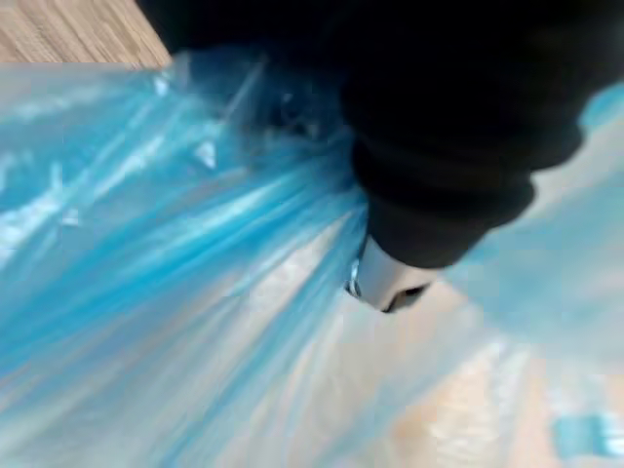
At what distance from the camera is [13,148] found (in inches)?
6.92

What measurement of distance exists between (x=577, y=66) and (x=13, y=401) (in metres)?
0.314

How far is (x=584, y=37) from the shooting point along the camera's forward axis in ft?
0.308

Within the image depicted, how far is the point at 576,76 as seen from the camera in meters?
0.105

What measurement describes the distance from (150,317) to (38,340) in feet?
0.189

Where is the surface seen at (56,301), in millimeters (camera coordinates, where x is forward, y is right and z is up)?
(170, -153, -34)

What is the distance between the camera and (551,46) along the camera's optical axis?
0.096 m

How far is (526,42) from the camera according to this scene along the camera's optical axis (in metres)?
0.096

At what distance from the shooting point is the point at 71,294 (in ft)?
0.567

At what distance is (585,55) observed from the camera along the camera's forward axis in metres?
0.100

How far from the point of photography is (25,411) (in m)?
0.168

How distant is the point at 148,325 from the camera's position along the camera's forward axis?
18.9cm

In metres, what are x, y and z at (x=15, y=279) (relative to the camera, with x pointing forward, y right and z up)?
(0.163, -0.171, -0.021)

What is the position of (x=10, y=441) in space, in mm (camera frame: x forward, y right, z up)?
(162, -177, -113)
